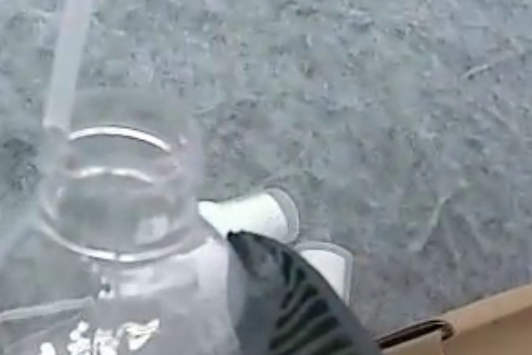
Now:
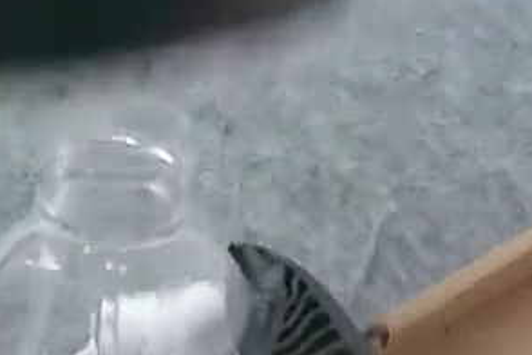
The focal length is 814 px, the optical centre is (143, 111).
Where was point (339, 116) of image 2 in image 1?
[426, 80]
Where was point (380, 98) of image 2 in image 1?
[472, 68]
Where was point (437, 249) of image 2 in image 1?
[495, 235]
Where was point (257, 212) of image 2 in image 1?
[326, 161]
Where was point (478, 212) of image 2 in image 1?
out of view
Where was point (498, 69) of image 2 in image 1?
out of view
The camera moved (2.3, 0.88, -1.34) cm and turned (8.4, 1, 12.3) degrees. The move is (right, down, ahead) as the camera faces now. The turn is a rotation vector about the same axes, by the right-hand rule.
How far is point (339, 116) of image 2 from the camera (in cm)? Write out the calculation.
In image 1: (426, 80)
Lens distortion: small
Without the rotation = (426, 80) rotated by (-8.4, -1, -12.3) degrees = (410, 141)
Parallax in x = 410 - 339 = 71 px
Pixels from centre = 410 - 143 = 267 px
Depth = (focal length * move right - pixels from centre * move ahead) / parallax = (814 * 2.3 - 267 * (-1.34)) / 71 = (1872.2 - (-357.78)) / 71 = 2229.98 / 71 = 31.4 cm
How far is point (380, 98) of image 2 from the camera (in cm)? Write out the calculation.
In image 1: (472, 68)
Lens distortion: small
Without the rotation = (472, 68) rotated by (-8.4, -1, -12.3) degrees = (451, 119)
Parallax in x = 451 - 380 = 71 px
Pixels from centre = 451 - 143 = 308 px
Depth = (focal length * move right - pixels from centre * move ahead) / parallax = (814 * 2.3 - 308 * (-1.34)) / 71 = (1872.2 - (-412.72)) / 71 = 2284.92 / 71 = 32.2 cm
